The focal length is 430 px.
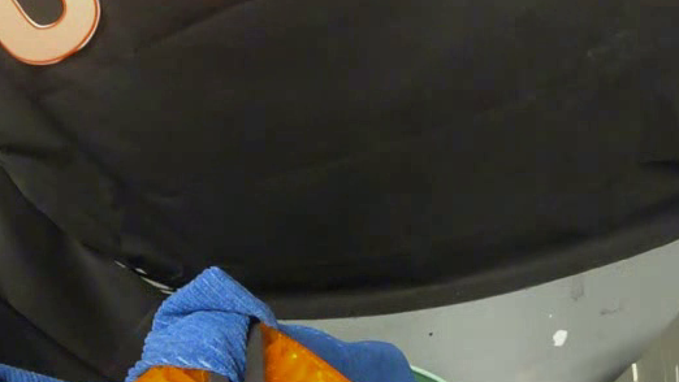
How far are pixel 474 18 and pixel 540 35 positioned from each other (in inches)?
5.73

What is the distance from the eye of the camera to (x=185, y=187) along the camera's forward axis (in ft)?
2.953

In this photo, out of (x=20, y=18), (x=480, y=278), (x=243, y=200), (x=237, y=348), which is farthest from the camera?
(x=480, y=278)

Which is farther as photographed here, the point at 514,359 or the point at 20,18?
the point at 514,359

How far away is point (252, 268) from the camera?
44.34 inches

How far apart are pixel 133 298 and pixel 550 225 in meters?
1.180

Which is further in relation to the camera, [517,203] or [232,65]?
[517,203]

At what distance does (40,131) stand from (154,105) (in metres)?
0.304

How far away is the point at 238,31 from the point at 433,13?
0.339 meters

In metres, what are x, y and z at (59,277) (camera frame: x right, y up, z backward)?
(-0.689, -0.273, -0.865)

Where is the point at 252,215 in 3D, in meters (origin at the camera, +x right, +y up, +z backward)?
(-0.201, -0.066, -0.965)

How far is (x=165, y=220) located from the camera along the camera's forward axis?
0.978 m

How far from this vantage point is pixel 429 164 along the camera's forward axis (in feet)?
2.857

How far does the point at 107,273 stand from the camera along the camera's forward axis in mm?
990

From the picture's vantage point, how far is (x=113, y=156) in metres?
0.827

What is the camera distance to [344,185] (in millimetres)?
904

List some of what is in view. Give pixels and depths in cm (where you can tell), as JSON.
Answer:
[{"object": "blue garment", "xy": [204, 330], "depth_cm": 12.5}, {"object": "grey floor", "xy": [561, 350]}]

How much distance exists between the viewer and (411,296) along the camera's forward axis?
1.254 meters
